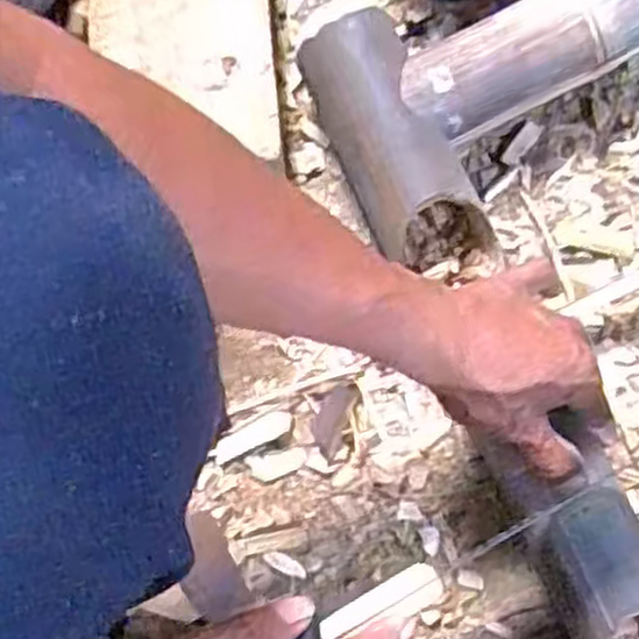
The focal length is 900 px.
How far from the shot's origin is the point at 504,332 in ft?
1.48

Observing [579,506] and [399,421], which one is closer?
[579,506]

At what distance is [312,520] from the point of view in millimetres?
570

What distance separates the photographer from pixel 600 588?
1.632 feet

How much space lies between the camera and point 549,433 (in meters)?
0.47

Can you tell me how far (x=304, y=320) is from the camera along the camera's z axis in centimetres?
39.3

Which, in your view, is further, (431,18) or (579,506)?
(431,18)

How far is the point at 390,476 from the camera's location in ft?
1.88

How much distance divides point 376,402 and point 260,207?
0.793 ft

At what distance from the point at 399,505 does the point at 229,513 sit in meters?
0.11

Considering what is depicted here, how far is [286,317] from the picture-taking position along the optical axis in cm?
39.0

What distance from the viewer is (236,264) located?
0.36 m

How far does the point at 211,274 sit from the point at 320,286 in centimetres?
4.6

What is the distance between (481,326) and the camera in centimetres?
44.2

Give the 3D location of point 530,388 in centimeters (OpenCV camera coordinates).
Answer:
(10.6, 3.5, 44.7)

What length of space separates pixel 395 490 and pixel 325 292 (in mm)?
228

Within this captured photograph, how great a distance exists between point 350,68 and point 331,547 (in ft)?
0.97

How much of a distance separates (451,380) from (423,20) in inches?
11.98

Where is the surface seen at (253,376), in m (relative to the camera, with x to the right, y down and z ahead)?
(-0.043, 0.040, 0.598)

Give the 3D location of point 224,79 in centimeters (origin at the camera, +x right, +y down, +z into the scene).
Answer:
(-5.7, -14.4, 58.5)
